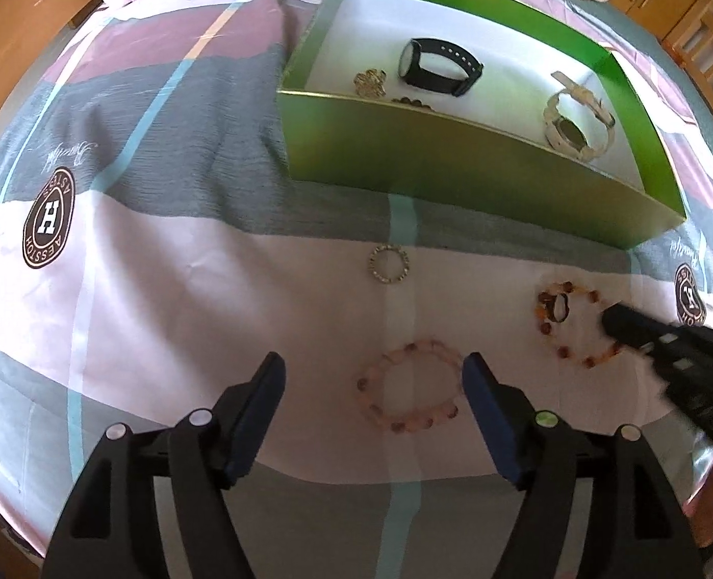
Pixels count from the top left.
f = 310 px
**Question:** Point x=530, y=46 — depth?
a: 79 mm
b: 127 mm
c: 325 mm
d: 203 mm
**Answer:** d

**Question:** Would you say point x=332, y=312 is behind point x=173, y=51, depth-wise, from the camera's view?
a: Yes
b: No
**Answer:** b

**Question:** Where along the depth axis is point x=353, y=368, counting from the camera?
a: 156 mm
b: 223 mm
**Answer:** a

